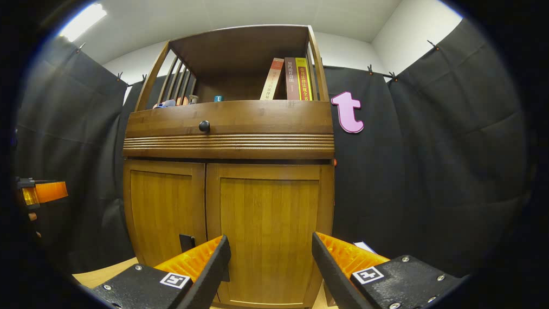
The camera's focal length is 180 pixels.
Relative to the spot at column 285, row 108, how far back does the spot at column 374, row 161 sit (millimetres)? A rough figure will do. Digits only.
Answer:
475
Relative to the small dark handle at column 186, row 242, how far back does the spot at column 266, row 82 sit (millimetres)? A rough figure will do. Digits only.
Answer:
243
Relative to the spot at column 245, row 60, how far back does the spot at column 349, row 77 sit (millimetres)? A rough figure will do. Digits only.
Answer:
254
